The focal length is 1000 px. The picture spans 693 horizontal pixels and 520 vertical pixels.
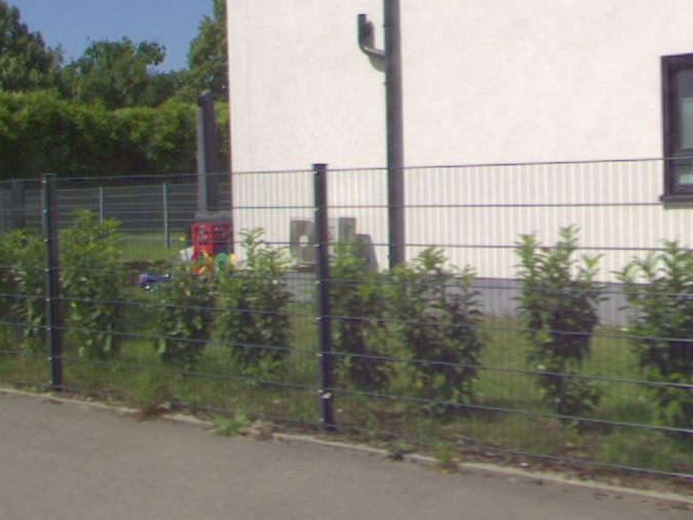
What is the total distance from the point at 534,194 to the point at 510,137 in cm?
64

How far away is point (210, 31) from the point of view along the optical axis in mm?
62943

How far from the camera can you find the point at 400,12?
10721 mm

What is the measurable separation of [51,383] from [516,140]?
4.87 meters

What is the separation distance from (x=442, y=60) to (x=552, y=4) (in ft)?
4.71

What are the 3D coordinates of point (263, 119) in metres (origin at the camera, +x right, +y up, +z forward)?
(-0.96, 1.63, 12.26)

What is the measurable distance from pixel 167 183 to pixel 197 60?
32928mm

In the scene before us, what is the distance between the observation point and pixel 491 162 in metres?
10.1

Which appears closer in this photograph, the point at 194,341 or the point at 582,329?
the point at 582,329

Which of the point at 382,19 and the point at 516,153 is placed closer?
the point at 516,153

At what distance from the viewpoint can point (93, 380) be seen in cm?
745

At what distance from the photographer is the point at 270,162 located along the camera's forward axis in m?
12.2

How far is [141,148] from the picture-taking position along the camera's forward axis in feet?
110

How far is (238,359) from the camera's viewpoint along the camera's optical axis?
6833mm

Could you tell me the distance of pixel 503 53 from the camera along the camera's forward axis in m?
9.88

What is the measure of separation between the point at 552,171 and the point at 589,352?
451 centimetres

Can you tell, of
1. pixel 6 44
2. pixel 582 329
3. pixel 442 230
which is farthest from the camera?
pixel 6 44

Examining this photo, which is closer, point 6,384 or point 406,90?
point 6,384

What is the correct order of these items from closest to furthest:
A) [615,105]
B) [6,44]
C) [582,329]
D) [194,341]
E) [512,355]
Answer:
[582,329] < [194,341] < [512,355] < [615,105] < [6,44]

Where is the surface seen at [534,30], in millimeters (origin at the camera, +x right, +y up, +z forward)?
(1863, 2173, 9613)

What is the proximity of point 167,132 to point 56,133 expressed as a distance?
377 centimetres

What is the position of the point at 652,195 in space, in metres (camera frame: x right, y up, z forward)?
(2.80, 0.56, 8.86)

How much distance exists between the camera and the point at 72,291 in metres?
8.09
